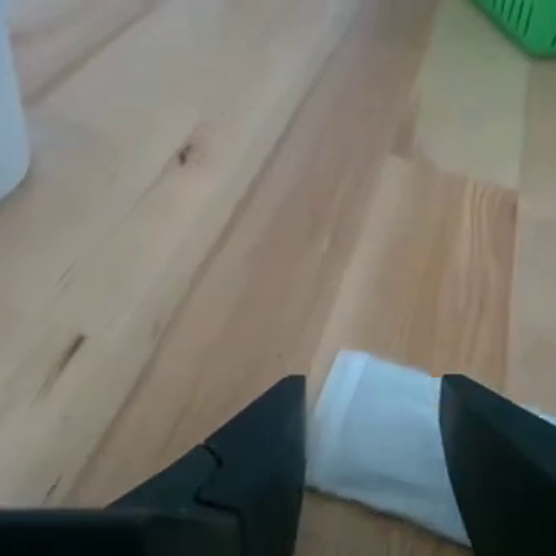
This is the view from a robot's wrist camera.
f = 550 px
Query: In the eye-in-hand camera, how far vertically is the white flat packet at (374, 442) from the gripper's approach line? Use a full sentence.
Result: Aligning the fingers with the white flat packet at (374, 442), as seen in the wrist camera, takes a vertical move of 1.0 centimeters down.
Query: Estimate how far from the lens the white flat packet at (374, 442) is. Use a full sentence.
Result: The white flat packet at (374, 442) lies at roughly 11.4 centimeters from the camera.
